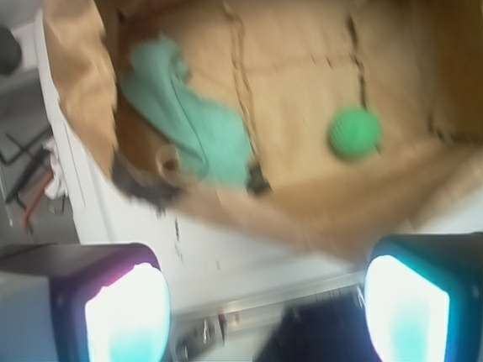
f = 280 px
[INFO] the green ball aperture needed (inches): 1.7
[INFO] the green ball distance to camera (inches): 9.1
